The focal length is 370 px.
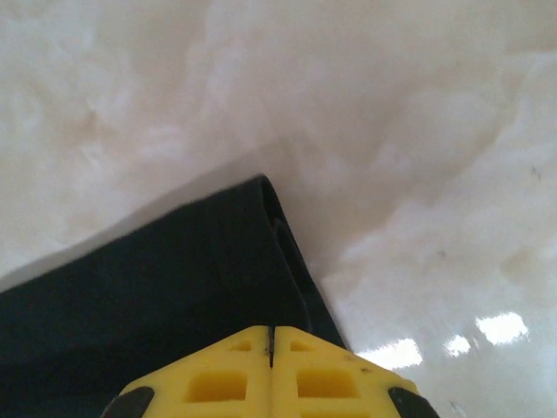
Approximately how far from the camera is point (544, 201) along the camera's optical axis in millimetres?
123

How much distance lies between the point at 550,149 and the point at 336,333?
0.095 meters

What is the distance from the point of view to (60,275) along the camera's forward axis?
156 mm

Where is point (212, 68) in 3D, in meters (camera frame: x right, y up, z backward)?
(-0.024, 0.051, -0.135)

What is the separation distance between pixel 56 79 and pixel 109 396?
5.22 inches

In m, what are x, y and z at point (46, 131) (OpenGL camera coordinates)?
(-0.096, 0.032, -0.151)

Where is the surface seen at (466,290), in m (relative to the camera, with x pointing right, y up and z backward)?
(0.066, -0.029, -0.132)

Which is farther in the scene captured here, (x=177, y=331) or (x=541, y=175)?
(x=177, y=331)

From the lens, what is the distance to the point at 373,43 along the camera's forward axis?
0.407 feet

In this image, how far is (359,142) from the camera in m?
0.130

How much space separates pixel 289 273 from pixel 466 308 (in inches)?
2.52

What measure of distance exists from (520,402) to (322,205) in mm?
100

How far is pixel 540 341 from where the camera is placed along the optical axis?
130 millimetres

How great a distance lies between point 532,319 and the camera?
0.129 metres

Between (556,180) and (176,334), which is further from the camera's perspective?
(176,334)

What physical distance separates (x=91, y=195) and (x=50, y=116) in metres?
0.036

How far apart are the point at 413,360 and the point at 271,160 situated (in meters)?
0.091

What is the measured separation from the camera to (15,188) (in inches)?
6.22

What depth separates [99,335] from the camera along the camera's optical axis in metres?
0.151

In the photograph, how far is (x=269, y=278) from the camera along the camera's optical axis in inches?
5.26

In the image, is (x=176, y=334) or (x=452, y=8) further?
(x=176, y=334)
